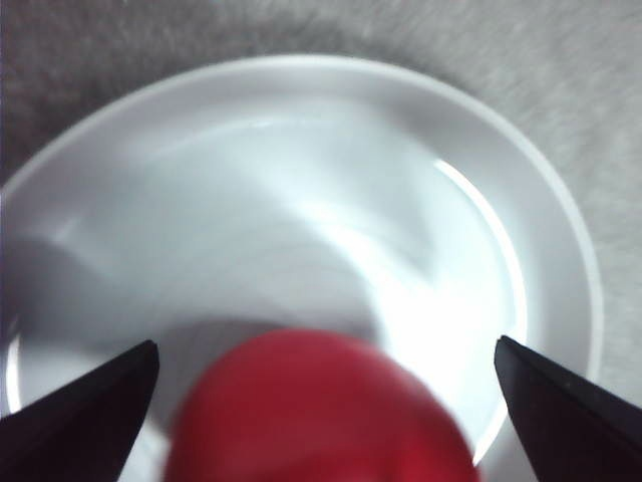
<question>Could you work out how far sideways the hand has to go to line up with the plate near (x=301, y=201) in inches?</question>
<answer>Left by 0.3 in.</answer>
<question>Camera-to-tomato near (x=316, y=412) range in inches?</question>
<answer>4.0 in.</answer>
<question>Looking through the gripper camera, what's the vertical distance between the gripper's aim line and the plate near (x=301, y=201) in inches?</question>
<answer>Up by 1.4 in.</answer>
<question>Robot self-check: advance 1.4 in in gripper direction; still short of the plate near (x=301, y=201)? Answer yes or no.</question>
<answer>No.</answer>
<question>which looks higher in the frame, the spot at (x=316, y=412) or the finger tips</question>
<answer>The finger tips.</answer>
